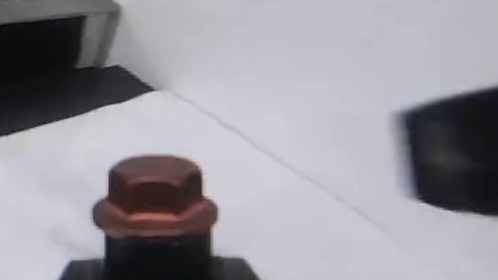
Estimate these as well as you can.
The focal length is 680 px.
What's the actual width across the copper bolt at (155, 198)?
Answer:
The real width of the copper bolt at (155, 198) is roughly 15 mm.
